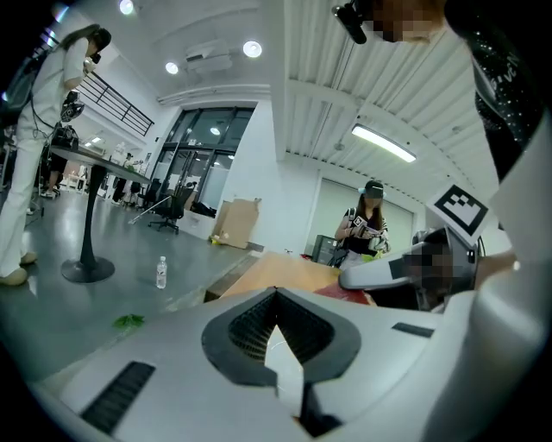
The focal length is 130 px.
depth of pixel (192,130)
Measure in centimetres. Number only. 382.4
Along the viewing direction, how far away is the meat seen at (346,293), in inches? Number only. 5.1
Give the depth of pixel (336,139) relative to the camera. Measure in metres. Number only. 2.191
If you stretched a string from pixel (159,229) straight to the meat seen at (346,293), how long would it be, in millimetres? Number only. 3160
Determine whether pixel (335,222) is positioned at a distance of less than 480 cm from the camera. Yes
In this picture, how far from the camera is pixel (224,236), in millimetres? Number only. 2986
